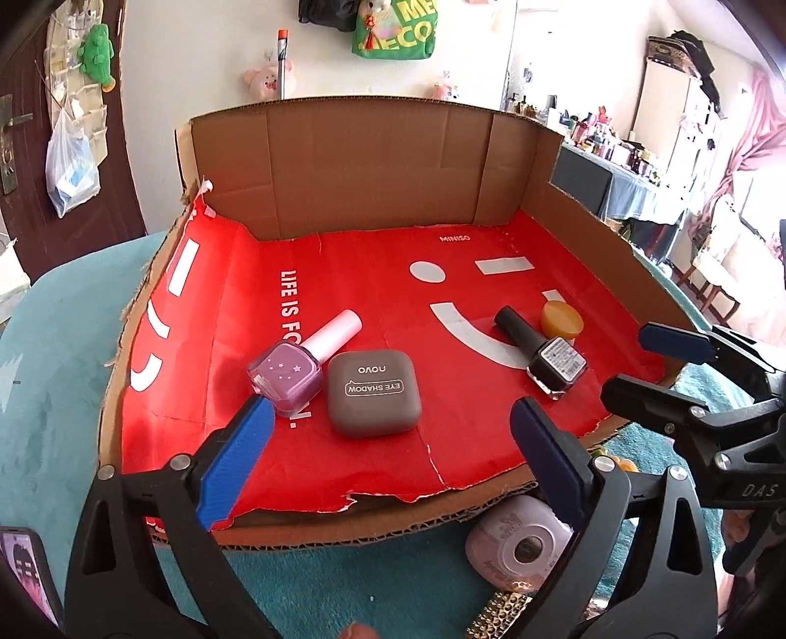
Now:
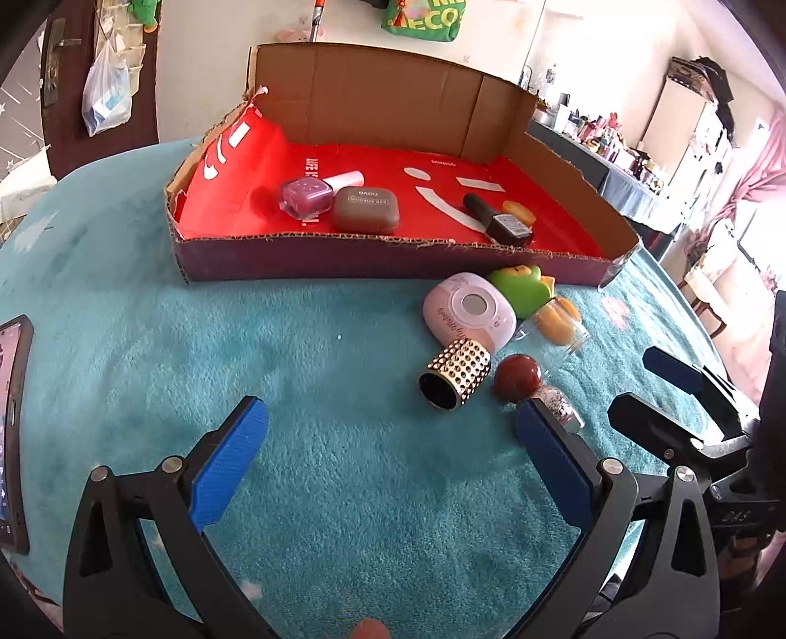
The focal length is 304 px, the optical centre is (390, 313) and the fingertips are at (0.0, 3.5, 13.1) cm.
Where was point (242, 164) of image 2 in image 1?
[194, 322]
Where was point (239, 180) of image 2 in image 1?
[193, 359]
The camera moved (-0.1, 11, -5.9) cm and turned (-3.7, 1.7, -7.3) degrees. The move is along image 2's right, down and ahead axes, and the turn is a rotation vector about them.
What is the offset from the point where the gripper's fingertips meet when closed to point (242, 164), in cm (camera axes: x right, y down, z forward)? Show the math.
In image 1: (194, 322)
Lens distortion: too large to triangulate
Depth: about 21.8 cm
Right of the camera: about -12.8 cm
Down from the camera: about -13.0 cm
From the fingertips = (right, down, depth) - fingertips = (-12.8, -13.0, 21.8) - (0.0, 3.5, 13.1) = (-12.8, -16.5, 8.7) cm
Between the fingers? no
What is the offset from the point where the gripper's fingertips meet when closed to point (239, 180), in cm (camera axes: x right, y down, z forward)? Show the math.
In image 1: (193, 359)
Lens distortion: too large to triangulate
Depth: about 20.5 cm
Right of the camera: about -12.1 cm
Down from the camera: about -10.7 cm
From the fingertips = (right, down, depth) - fingertips = (-12.1, -10.7, 20.5) - (0.0, 3.5, 13.1) = (-12.1, -14.2, 7.4) cm
Between the fingers? no
